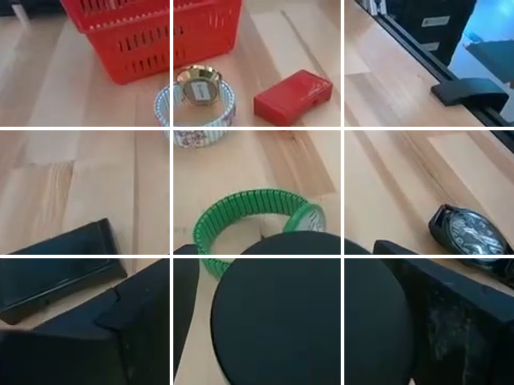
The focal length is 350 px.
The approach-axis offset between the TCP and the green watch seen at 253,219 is 10.3 cm.
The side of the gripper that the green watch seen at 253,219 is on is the left.
